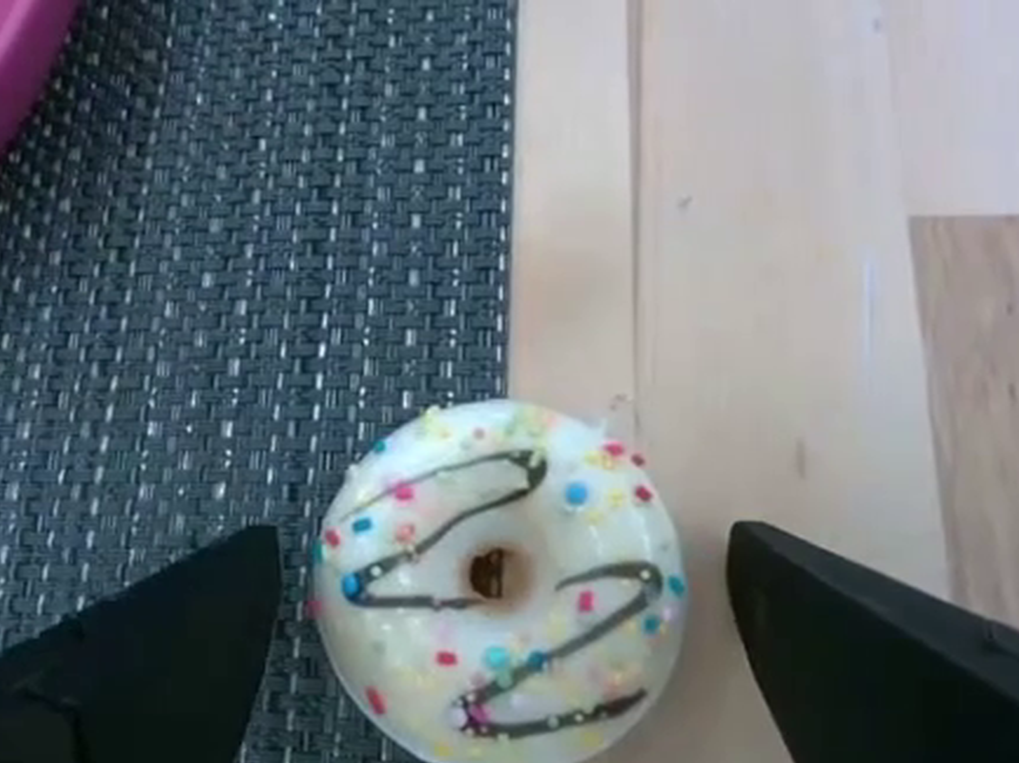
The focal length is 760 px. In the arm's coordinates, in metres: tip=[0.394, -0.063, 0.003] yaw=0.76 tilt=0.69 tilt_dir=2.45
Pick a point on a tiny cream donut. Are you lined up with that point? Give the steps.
Tiny cream donut: at (498, 574)
Spot straight below the gripper: (510, 563)
Error right in the image ≈ -0.001 m
Error up in the image ≈ -0.003 m
Image right, in the arm's axes = (cos(yaw), sin(yaw)) = (cos(0.76), sin(0.76)) = (0.725, 0.689)
Image up, in the arm's axes = (-sin(yaw), cos(yaw)) = (-0.689, 0.725)
Move = error right × image right + error up × image up = -0.001 × (0.725, 0.689) + (-0.003) × (-0.689, 0.725) = (0.001, -0.003) m
New position = tip + move = (0.394, -0.063) + (0.001, -0.003) = (0.395, -0.066) m
Distance to move = √(0.001² + (-0.003)²) = 0.003 m
Lined up (within 0.02 m)? 0.003 < 0.02, so yes
